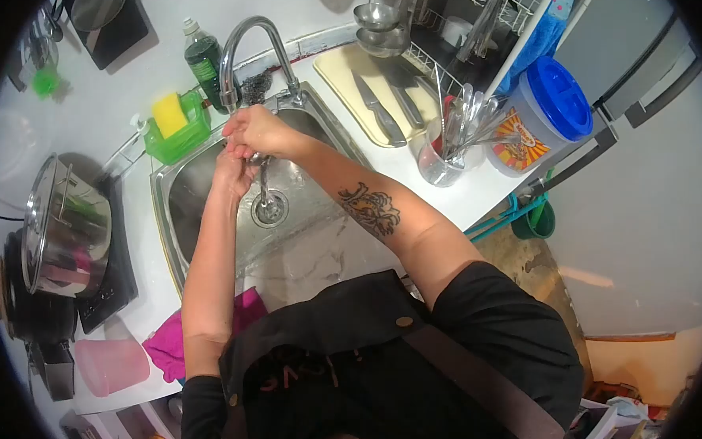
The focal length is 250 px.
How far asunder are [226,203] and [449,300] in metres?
0.308

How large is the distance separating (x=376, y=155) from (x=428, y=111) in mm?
172

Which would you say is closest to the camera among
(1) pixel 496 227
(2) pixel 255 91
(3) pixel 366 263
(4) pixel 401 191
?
(4) pixel 401 191

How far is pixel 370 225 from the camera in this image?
29.3 centimetres

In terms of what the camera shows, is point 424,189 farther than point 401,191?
Yes

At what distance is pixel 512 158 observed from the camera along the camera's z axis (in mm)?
413

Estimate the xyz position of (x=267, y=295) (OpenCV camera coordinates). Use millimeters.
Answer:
(-146, 134, 398)

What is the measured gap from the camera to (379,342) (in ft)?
0.611

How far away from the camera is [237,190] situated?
1.110 ft

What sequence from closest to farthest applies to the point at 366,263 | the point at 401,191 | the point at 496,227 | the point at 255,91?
the point at 401,191 < the point at 366,263 < the point at 255,91 < the point at 496,227

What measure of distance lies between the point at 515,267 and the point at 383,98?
140.9cm

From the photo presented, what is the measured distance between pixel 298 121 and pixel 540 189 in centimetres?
77.8

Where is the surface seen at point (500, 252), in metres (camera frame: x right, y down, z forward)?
(0.956, 0.215, 1.351)

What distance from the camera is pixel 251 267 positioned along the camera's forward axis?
407mm

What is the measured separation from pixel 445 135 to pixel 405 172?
0.349ft

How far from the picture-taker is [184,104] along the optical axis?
0.453 m

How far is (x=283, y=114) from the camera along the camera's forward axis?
19.59 inches

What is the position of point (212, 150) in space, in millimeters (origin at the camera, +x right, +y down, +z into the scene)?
(-342, -168, 517)

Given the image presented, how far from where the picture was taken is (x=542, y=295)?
3.918 feet

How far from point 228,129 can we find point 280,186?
34.8 centimetres

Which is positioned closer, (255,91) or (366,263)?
(366,263)

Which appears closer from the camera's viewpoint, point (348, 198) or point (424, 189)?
point (348, 198)

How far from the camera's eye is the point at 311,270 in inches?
16.32
